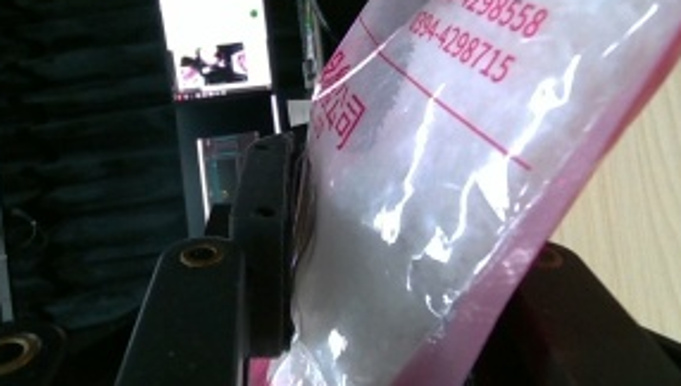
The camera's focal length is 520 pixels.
Q: Can you tell how far the spot at [44, 303] is from the camera? [centimetres]
A: 247
Q: what depth is the spot at [115, 184] at
[centimetres]
A: 238
Q: How far is the spot at [13, 146] from where the picture was taken? [centimetres]
A: 236
Q: Work out how far the spot at [58, 132] is from the camera's viewpoint. [centimetres]
A: 235
Q: I want to know how far the spot at [65, 60] is from the camera. [centimetres]
A: 231
Q: the depth at the spot at [8, 129]? [centimetres]
A: 235
Q: At what distance from the camera does the spot at [13, 182] appear? [centimetres]
A: 238
